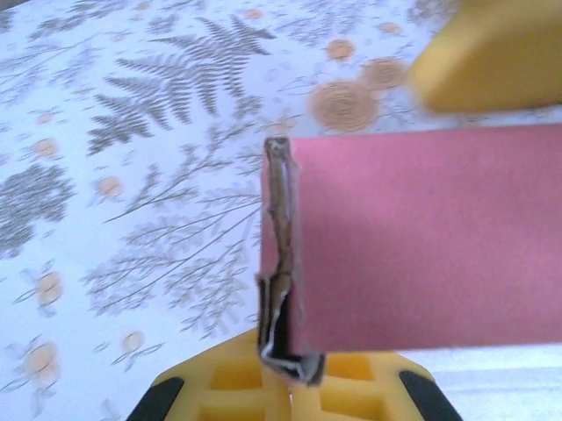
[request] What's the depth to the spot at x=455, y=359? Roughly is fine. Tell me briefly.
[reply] About 15cm from the camera.
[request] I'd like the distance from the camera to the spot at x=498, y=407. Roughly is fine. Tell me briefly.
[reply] Approximately 14cm.
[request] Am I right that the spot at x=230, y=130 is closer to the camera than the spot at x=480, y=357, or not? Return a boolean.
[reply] False
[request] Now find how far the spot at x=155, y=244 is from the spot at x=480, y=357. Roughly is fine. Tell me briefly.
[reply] 16cm or so.
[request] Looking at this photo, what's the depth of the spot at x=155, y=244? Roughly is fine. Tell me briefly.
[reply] Roughly 18cm from the viewpoint.
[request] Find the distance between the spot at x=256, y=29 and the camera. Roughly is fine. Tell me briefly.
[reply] Its depth is about 26cm.
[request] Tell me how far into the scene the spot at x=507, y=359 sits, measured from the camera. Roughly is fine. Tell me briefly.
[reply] It's 15cm away.
